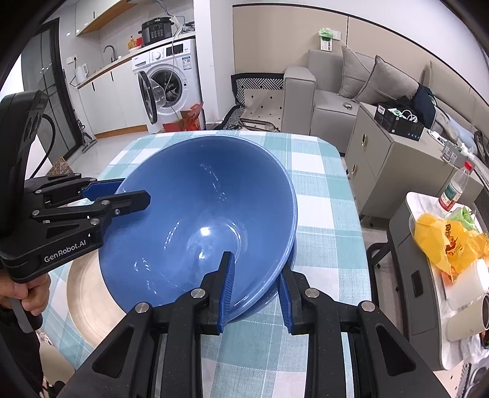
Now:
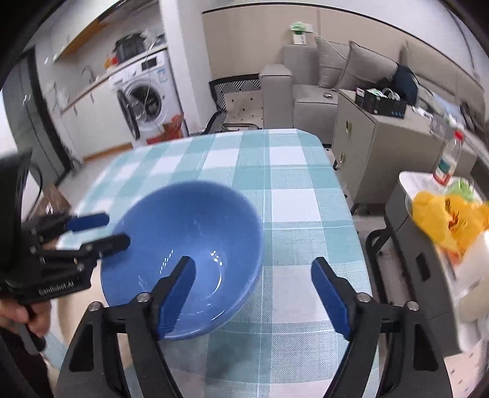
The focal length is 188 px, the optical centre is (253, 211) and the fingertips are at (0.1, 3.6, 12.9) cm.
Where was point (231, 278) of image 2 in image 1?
[252, 261]
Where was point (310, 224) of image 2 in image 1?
[324, 231]
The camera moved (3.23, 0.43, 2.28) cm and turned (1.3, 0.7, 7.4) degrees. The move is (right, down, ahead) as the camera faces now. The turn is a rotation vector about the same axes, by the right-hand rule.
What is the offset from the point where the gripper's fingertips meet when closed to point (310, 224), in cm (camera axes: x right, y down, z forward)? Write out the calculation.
Match in image 1: (324, 231)
Lens distortion: too large to triangulate
Estimated depth ≈ 27.6 cm
Right of the camera ≈ 8.6 cm
Down from the camera ≈ 2.0 cm
From the fingertips = (right, down, depth) − fingertips = (8.6, 2.0, 27.6) − (0.1, 3.6, 12.9) = (8.5, -1.6, 14.7) cm
If I closed now, would that point be between the fingertips? no
